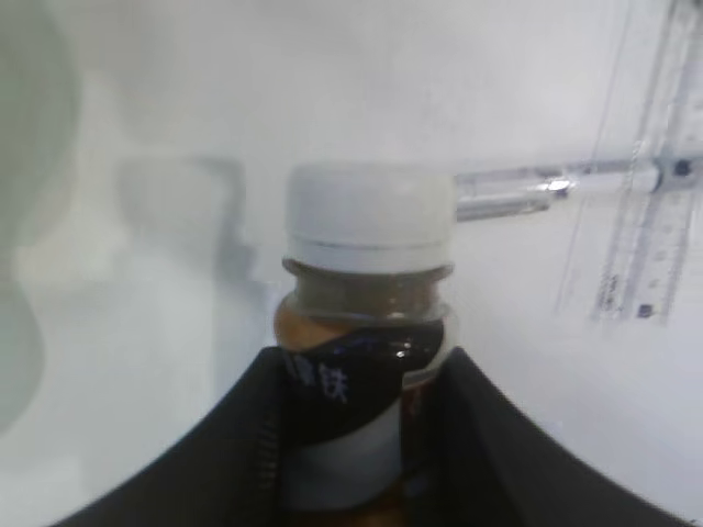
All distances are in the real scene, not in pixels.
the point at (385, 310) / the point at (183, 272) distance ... 0.099 m
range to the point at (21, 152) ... 0.161 m
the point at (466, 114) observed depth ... 0.179 m
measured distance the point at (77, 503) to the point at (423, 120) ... 0.176 m
